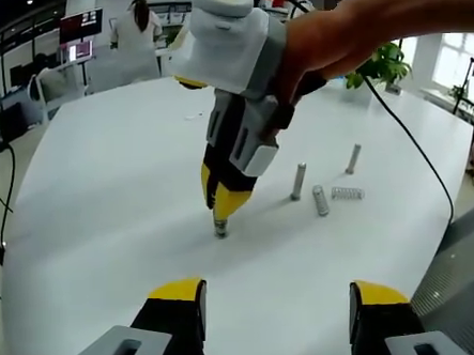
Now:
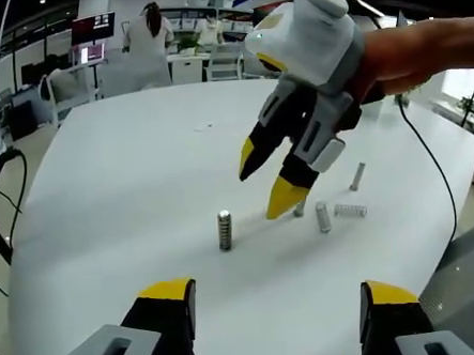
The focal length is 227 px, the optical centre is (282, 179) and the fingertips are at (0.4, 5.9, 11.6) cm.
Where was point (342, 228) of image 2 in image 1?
[340, 211]
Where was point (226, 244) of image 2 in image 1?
[221, 231]
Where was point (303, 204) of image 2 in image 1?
[299, 189]
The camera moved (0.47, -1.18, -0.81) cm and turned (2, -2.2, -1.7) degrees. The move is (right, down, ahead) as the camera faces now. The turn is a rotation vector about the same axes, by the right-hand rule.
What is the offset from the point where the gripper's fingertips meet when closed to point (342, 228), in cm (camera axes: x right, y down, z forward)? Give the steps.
Match in image 1: (340, 211)
Lens distortion: small
Without the rotation = (340, 211) rotated by (-2, 2.2, 1.7) degrees = (349, 221)
Shift in x = 349 - 342 = 7 px, too small to triangulate
Estimated depth ~ 32.8 cm
Right of the camera ~ 9.0 cm
Down from the camera ~ 7.3 cm
Offset = (right, down, depth) - fingertips = (9.0, 7.3, 32.8) - (0.4, 5.9, 11.6) = (8.6, 1.4, 21.2) cm
Would the fingertips close on that exact spot? no
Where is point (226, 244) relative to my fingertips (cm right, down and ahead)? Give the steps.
Match in image 1: (221, 231)
Lens distortion: small
Without the rotation = (221, 231) rotated by (-2, 2.2, 1.7) degrees = (228, 237)
Shift in y = 237 - 244 = -7 px, too small to triangulate
Estimated depth ~ 26.0 cm
Right of the camera ~ -6.8 cm
Down from the camera ~ 7.8 cm
Offset = (right, down, depth) - fingertips = (-6.8, 7.8, 26.0) - (0.4, 5.9, 11.6) = (-7.2, 1.9, 14.4) cm
Would the fingertips close on that exact spot? no
